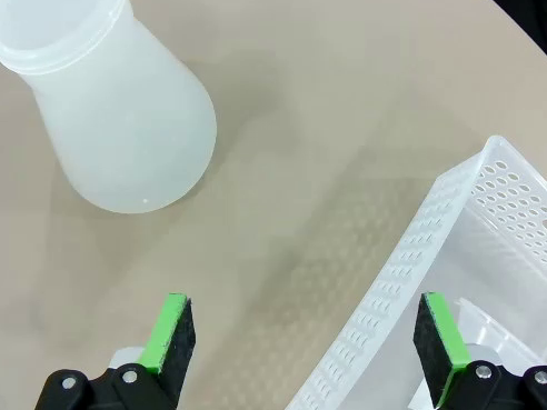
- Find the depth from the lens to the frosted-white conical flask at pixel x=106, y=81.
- Estimated at 12.4 cm.
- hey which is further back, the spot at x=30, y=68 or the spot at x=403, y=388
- The more distant is the spot at x=403, y=388.
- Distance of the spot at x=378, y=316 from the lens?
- It's roughly 21.4 cm from the lens.
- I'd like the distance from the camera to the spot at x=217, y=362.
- Its depth is about 25.3 cm.
